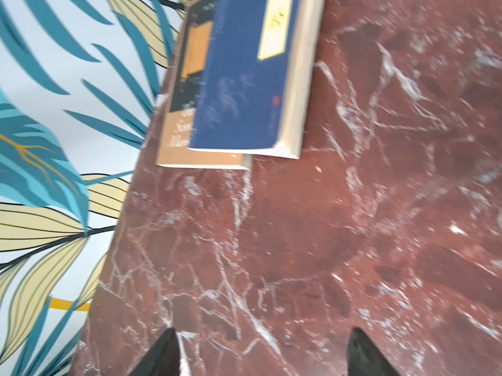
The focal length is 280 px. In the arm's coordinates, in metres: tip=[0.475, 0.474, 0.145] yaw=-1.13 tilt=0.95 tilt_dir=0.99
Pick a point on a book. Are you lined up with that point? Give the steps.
Book: at (257, 75)
Where the gripper would land if it went straight down: (372, 309)
Error right in the image ≈ -0.070 m
Error up in the image ≈ 0.181 m
Image right, in the arm's axes = (cos(yaw), sin(yaw)) = (cos(-1.13), sin(-1.13)) = (0.427, -0.904)
Image up, in the arm's axes = (-sin(yaw), cos(yaw)) = (0.904, 0.427)
Move = error right * image right + error up * image up = -0.070 * (0.427, -0.904) + 0.181 * (0.904, 0.427) = (0.134, 0.141) m
New position = tip + move = (0.475, 0.474) + (0.134, 0.141) = (0.609, 0.615) m
Distance to move = sqrt(0.134^2 + 0.141^2) = 0.195 m
Lined up (within 0.02 m)? 0.195 >= 0.02, so no
